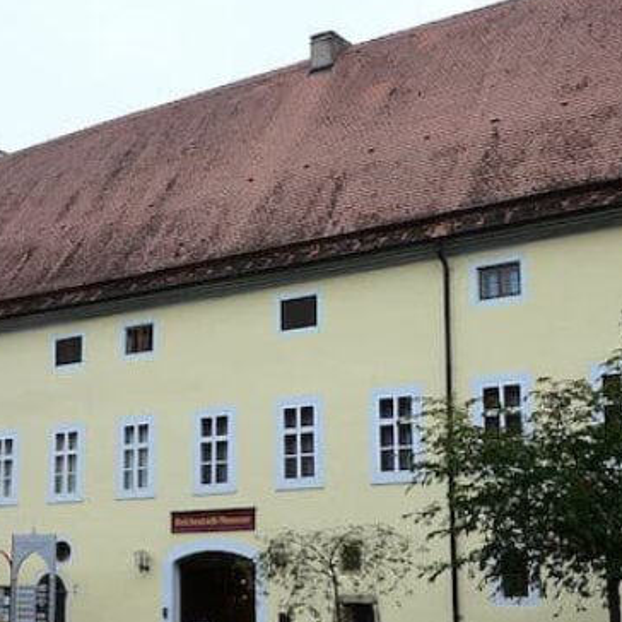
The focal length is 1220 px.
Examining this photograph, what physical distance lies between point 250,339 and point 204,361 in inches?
47.6

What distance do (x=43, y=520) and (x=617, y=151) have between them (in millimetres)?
14518

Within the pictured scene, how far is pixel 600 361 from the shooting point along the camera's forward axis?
66.1 ft

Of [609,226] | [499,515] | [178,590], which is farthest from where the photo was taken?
[178,590]

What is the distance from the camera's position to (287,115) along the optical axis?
28399mm

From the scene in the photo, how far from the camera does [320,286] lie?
928 inches

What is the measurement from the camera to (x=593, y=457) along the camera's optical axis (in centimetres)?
1572

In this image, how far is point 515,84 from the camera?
2449cm

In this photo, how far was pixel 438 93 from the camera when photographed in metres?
25.8

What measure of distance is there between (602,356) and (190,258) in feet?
30.4

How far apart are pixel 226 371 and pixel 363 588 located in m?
5.32

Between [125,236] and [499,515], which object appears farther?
[125,236]

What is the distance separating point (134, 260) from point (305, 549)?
8708 mm

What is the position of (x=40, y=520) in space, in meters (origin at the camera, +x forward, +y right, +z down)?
(26.76, -5.95, 4.61)

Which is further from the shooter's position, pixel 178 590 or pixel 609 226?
pixel 178 590

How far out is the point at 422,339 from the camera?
22065 mm

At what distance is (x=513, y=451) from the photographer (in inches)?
625

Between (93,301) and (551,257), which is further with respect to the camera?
(93,301)

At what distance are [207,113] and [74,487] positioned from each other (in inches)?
398

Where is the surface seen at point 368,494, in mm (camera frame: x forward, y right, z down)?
(22034, 1042, 3343)

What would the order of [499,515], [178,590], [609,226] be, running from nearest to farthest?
[499,515]
[609,226]
[178,590]

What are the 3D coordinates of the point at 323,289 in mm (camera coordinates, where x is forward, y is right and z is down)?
(23529, 249, -410)

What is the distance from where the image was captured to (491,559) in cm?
1681
